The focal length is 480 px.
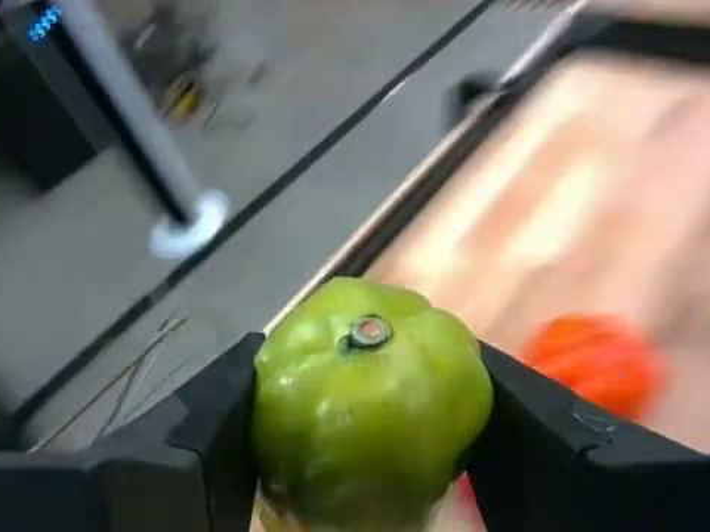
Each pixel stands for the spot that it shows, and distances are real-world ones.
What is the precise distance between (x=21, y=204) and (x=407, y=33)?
83.81 inches

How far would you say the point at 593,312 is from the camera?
40.0 centimetres

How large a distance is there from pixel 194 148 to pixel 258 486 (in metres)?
2.378

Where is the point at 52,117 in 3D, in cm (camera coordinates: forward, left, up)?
(219.1, 146.4, 72.1)

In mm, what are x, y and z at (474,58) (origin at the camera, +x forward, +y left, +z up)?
(2226, -534, 944)

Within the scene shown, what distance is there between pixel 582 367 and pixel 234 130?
2.215 m

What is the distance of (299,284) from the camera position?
158.6 cm

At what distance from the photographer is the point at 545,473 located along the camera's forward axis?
6.8 cm

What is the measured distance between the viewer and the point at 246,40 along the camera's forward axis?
9.405 ft

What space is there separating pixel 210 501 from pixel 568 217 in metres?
0.465

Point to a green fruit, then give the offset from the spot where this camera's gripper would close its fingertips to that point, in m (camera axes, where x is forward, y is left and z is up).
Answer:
(372, 399), offset (-0.036, -0.002, -0.001)

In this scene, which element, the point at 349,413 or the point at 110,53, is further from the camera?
the point at 110,53

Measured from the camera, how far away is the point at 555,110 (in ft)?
1.858

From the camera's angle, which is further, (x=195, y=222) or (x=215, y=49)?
(x=215, y=49)

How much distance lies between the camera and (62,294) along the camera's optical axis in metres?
1.751

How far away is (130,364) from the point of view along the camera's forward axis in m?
1.488

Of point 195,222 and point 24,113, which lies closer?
point 195,222

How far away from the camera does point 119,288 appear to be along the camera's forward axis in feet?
5.629
